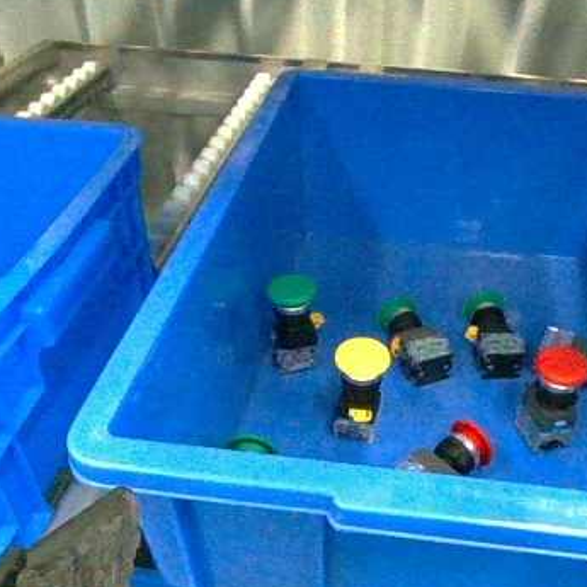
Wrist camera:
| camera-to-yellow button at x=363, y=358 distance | 49.7 centimeters. |
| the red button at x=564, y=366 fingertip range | 41.7 centimeters. |
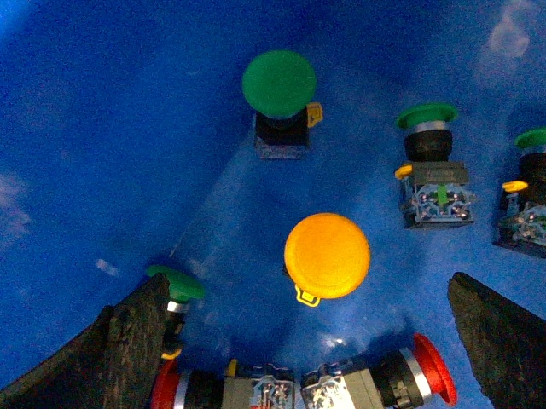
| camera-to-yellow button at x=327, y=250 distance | 15.4 centimeters. |
